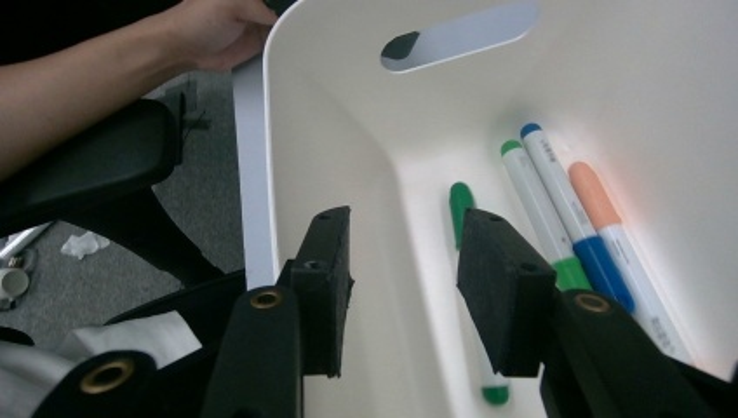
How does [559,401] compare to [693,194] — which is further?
[693,194]

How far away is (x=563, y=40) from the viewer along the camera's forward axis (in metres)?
0.207

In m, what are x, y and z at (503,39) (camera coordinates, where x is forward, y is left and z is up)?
(0.341, -0.122, 0.154)

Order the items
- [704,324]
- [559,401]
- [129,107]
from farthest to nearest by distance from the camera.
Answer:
[129,107] → [704,324] → [559,401]

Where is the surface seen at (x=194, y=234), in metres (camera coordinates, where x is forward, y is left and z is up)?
(1.111, 0.515, -0.074)

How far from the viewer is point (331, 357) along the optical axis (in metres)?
0.078

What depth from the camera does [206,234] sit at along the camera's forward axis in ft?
3.625

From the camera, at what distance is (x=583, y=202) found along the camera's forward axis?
0.770ft

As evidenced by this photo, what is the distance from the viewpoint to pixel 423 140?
266mm

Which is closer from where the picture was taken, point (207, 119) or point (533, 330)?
point (533, 330)

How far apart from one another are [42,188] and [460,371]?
34.4 centimetres

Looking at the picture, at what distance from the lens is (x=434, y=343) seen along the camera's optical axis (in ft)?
0.756

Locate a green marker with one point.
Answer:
(462, 204)

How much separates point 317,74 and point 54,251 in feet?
4.529

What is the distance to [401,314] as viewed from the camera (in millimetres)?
231

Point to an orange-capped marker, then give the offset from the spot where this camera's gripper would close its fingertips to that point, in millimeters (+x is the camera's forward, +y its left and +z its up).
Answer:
(599, 209), offset (115, -131, 6)

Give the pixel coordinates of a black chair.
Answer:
[96, 175]

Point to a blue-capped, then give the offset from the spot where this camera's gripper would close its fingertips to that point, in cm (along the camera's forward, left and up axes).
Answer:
[556, 187], offset (12.6, -10.9, 2.0)

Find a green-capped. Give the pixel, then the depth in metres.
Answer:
(531,187), 0.240 metres

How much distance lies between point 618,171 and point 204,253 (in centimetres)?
106.5

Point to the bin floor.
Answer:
[375,366]

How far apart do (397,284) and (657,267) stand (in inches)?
5.92

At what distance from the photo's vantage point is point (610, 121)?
8.93 inches
